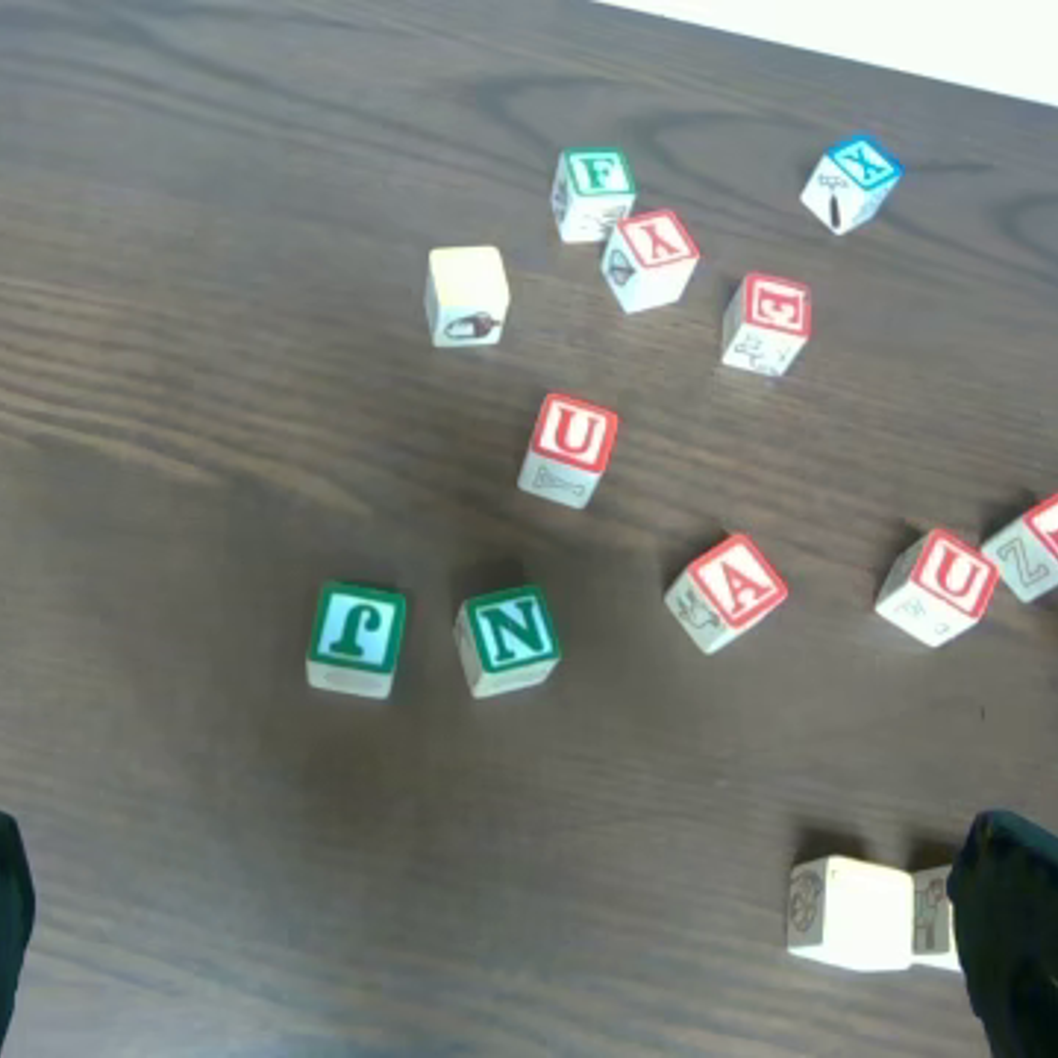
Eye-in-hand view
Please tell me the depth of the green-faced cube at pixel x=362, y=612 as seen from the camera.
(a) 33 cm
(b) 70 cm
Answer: (a) 33 cm
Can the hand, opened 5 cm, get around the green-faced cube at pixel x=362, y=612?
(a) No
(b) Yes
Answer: (b) Yes
